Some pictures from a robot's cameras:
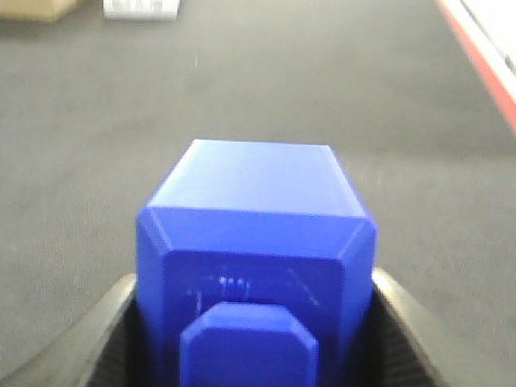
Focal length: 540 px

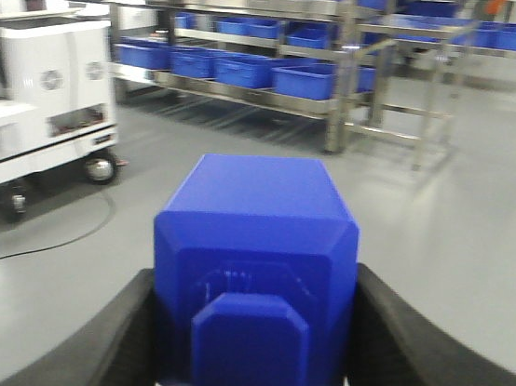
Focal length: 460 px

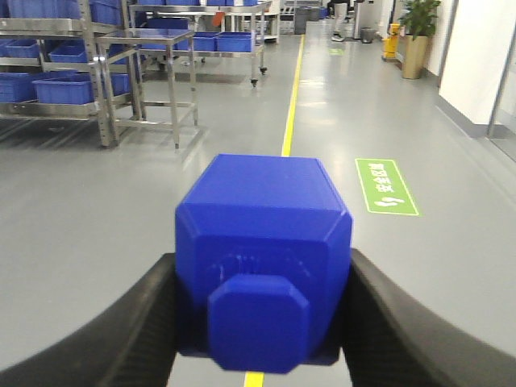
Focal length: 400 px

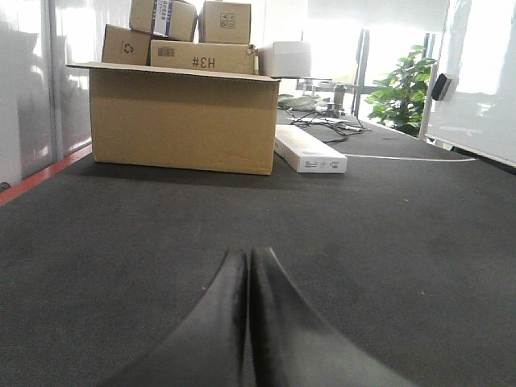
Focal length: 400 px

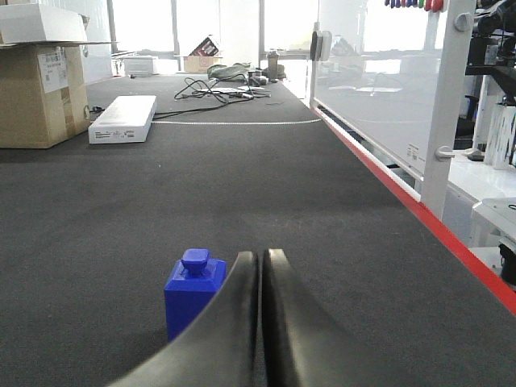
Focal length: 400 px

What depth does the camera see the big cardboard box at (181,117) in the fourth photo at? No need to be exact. The camera is 96 cm from the big cardboard box at (181,117) in the fourth photo.
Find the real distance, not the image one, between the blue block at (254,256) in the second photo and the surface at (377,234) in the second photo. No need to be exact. Around 207 cm, point to point.
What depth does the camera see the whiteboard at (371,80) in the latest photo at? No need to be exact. 100 cm.
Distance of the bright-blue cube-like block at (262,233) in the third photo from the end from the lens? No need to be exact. About 10 cm.
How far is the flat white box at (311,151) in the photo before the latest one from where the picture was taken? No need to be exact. The camera is 112 cm from the flat white box at (311,151) in the photo before the latest one.
